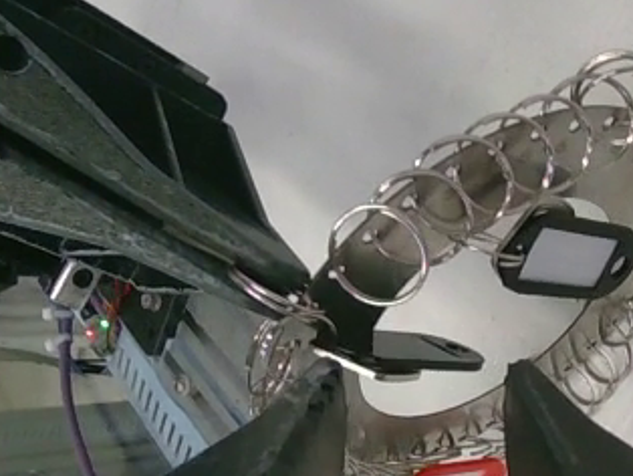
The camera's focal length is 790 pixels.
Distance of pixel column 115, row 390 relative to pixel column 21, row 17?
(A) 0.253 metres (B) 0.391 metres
(B) 0.391 metres
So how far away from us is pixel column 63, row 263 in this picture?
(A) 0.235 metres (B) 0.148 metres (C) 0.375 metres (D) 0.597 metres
(A) 0.235 metres
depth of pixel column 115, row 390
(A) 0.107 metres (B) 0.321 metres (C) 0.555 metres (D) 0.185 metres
(C) 0.555 metres
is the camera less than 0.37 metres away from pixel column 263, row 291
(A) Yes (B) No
(A) Yes
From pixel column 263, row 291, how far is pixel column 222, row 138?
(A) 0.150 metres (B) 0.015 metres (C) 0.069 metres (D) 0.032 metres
(C) 0.069 metres
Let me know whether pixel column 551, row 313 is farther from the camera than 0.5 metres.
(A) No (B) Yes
(A) No
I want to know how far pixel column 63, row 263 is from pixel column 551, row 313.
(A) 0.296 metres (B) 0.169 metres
(B) 0.169 metres
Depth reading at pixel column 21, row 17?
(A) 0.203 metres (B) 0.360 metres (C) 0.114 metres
(A) 0.203 metres
